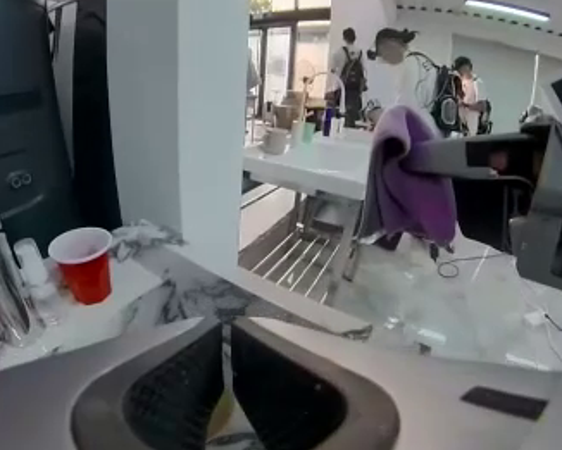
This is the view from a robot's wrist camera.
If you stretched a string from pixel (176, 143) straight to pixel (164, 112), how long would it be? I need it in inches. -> 2.4 in
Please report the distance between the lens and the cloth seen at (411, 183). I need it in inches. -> 8.6 in
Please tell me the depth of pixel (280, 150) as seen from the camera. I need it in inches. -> 38.0 in
